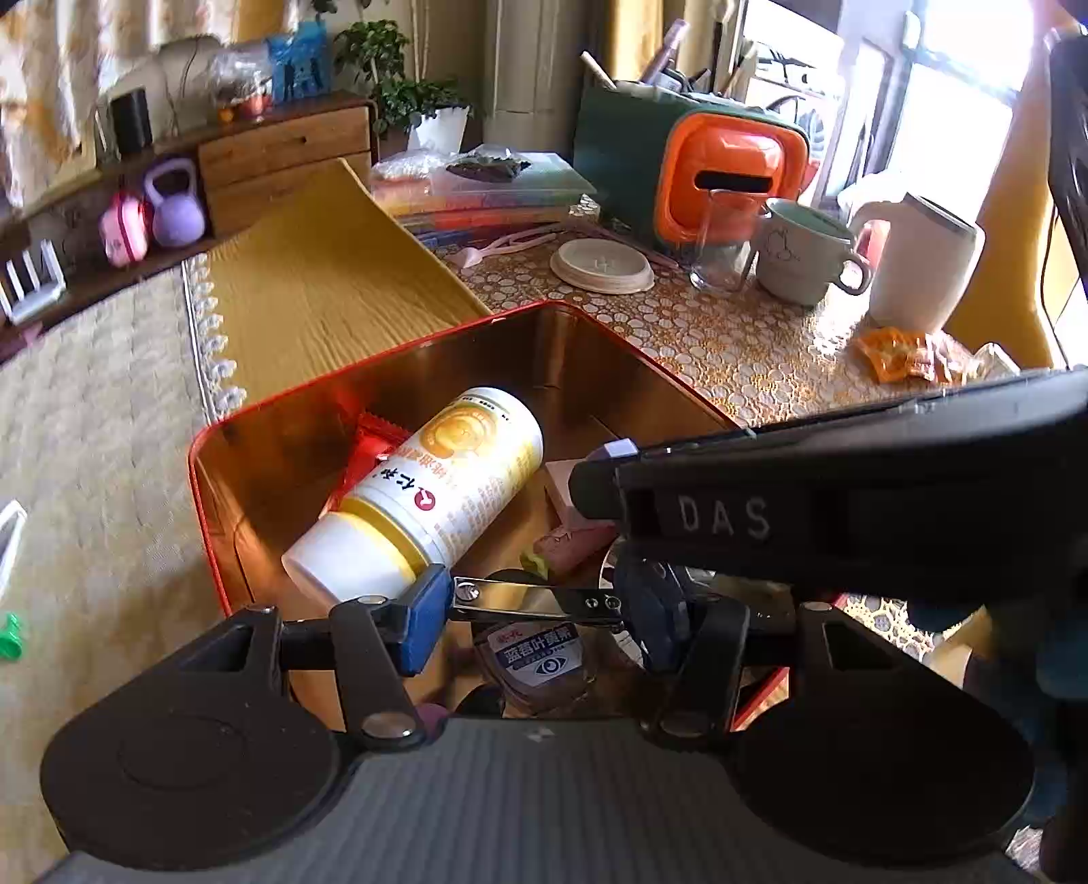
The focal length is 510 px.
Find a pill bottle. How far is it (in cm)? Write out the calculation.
Position in the image: (440, 489)
Edges: (381, 463), (463, 553)
Apparent size = sqrt((463 - 381)**2 + (553 - 463)**2) = 122 px
True size ~ 4.3 cm
Distance from the camera = focal length * true size / apparent size = 510 * 4.3 / 122 = 18.0 cm
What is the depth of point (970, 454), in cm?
3.7
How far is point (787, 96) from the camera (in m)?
1.349
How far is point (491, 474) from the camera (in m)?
0.179
